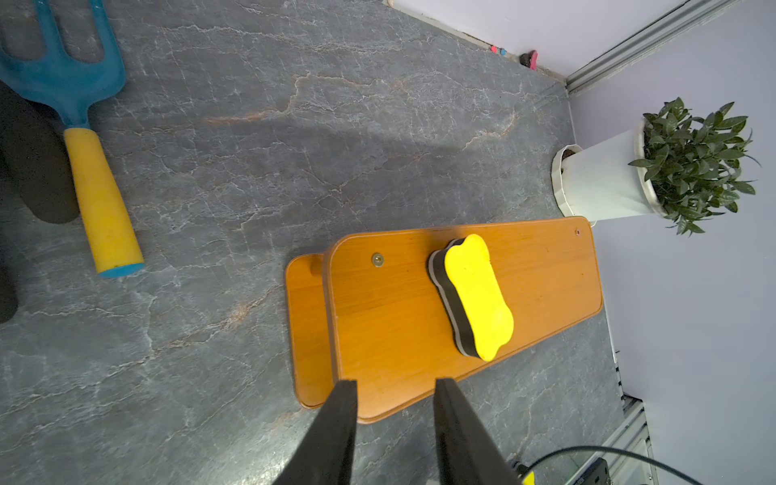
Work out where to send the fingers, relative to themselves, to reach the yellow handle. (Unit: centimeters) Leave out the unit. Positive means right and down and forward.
[-20, -2, 12]

